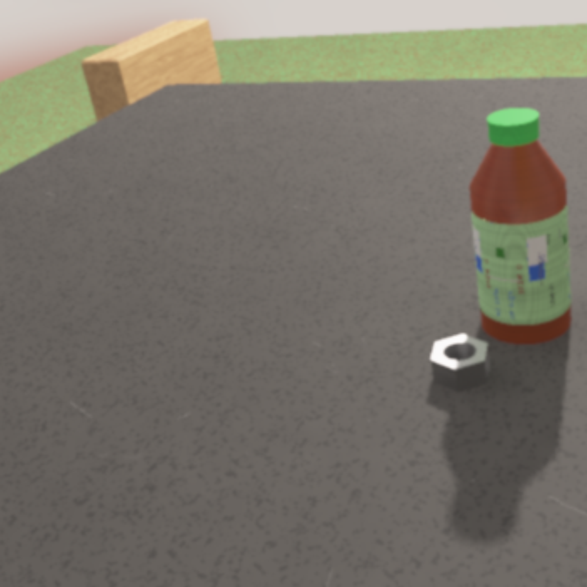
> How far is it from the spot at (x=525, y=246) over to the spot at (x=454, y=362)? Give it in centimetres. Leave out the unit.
8.1
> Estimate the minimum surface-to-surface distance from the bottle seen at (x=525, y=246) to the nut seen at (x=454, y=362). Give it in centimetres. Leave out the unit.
2.7
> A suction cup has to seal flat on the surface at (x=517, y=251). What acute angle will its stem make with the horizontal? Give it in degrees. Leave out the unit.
0
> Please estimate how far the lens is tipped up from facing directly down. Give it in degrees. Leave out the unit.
62
